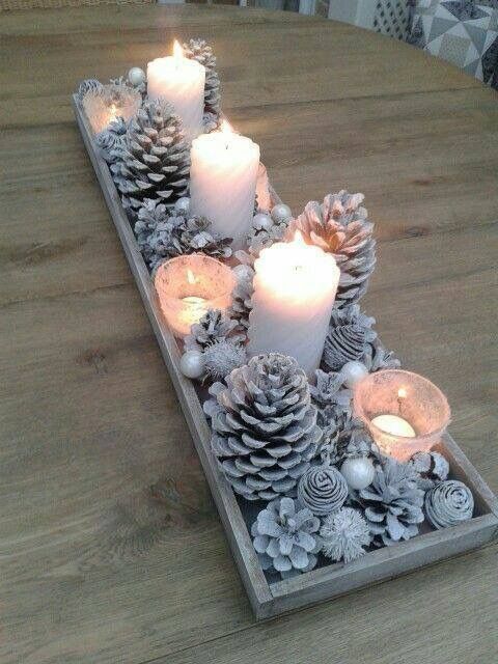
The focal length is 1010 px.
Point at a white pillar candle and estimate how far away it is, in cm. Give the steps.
Location: (293, 302)
Edges: (298, 231), (308, 378)
Apparent size = √((308 - 298)² + (378 - 231)²) = 147 px
True size ≈ 10.9 cm
Distance from the camera = focal length · true size / apparent size = 1010 · 10.9 / 147 = 74.9 cm
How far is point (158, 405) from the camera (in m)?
0.811
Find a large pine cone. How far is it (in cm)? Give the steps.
Location: (264, 426)
Edges: (261, 498), (266, 355)
Apparent size = √((266 - 261)² + (498 - 355)²) = 143 px
True size ≈ 10.0 cm
Distance from the camera = focal length · true size / apparent size = 1010 · 10.0 / 143 = 70.6 cm
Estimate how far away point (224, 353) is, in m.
0.786
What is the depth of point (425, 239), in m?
1.024
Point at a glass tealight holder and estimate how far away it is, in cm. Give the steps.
Location: (402, 412)
Edges: (358, 383), (440, 438)
Apparent size = √((440 - 358)² + (438 - 383)²) = 99 px
True size ≈ 7.6 cm
Distance from the camera = focal length · true size / apparent size = 1010 · 7.6 / 99 = 77.5 cm
